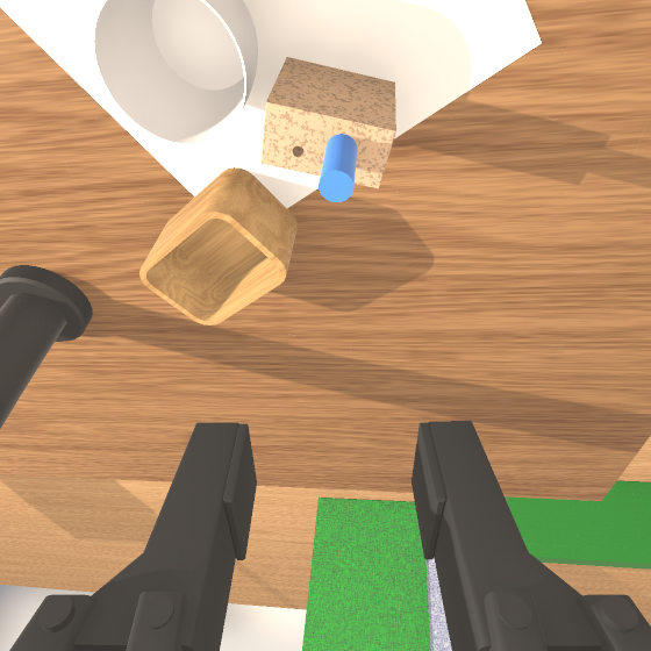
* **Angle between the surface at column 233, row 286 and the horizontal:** 90 degrees
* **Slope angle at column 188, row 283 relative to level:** 90 degrees
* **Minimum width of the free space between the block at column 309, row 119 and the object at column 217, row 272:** 5.3 centimetres
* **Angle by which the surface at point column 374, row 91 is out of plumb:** 0 degrees
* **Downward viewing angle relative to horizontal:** 43 degrees
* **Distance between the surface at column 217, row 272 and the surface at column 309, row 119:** 20.5 centimetres
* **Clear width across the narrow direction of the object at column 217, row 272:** 6.5 centimetres
